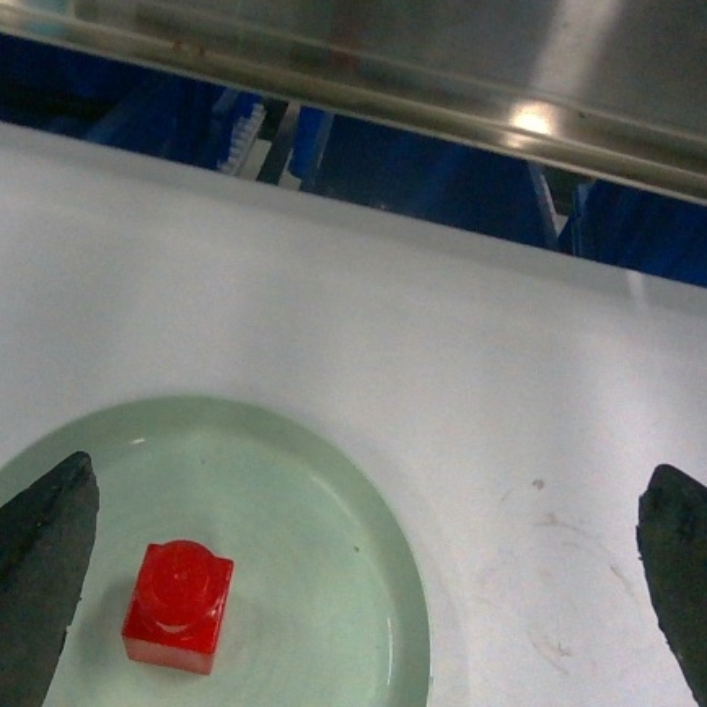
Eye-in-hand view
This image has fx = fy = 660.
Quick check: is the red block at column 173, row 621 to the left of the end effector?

yes

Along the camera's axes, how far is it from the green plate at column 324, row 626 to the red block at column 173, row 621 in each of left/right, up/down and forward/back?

left 4.8 cm, up 2.4 cm, back 5.0 cm

